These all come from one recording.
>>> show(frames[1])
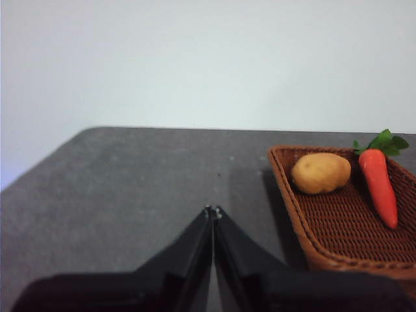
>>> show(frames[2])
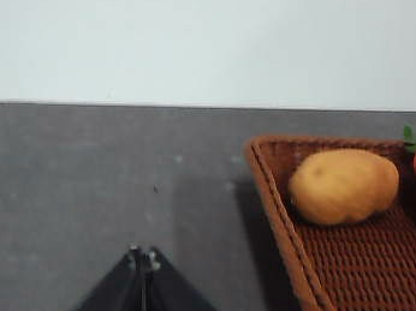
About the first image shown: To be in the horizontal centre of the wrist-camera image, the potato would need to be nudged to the left.
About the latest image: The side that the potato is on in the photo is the right.
